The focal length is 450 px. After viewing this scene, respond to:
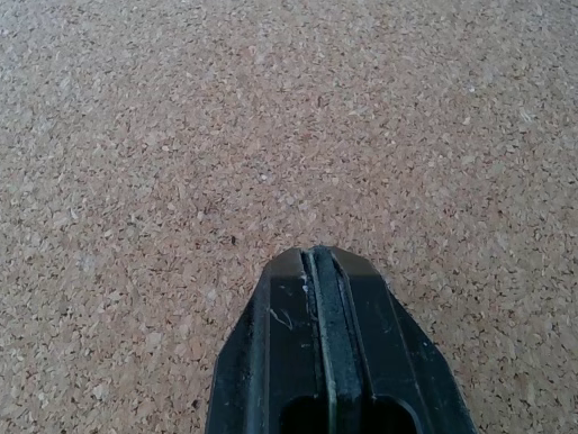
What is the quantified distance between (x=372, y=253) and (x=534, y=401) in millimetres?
47

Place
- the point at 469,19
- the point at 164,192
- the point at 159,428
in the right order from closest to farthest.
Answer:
the point at 159,428 → the point at 164,192 → the point at 469,19

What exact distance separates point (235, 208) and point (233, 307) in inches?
1.06

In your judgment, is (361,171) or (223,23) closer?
(361,171)

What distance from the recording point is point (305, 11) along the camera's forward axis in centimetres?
15.3

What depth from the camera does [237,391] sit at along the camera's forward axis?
0.205 ft

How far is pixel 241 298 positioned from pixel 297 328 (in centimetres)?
4.0

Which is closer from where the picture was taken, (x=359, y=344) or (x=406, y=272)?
(x=359, y=344)

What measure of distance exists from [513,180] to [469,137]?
0.02 meters

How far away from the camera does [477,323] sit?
0.10 meters

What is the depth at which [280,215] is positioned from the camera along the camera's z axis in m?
0.12

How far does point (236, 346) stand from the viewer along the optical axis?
7.3 centimetres

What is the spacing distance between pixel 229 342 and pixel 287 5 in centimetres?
12.4

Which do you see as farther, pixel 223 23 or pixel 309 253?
pixel 223 23

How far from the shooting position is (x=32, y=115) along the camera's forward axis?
133 millimetres

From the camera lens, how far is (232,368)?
67mm

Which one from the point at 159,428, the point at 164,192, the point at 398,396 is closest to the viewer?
the point at 398,396

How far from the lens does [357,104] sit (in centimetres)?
13.3

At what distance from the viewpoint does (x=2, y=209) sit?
0.12m

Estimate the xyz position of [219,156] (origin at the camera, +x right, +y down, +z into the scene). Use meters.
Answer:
(-0.019, -0.017, 0.125)

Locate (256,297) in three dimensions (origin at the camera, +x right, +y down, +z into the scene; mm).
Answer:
(-6, 15, 83)

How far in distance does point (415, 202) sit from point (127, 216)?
0.08m

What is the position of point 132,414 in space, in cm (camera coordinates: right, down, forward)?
(-3.4, 4.3, 9.3)
